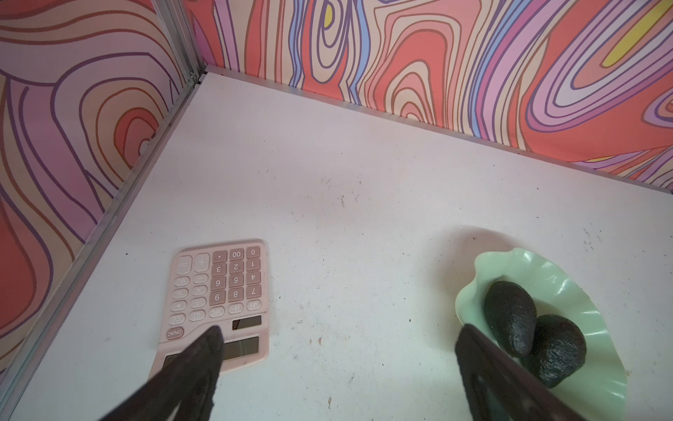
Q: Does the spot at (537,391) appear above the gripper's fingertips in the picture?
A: no
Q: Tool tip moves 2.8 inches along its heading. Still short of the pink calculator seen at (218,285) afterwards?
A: yes
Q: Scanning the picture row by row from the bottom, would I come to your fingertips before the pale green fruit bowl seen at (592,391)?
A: no
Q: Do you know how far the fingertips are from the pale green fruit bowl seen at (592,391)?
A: approx. 17 inches
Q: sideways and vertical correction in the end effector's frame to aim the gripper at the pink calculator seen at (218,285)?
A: left by 6 inches / down by 5 inches
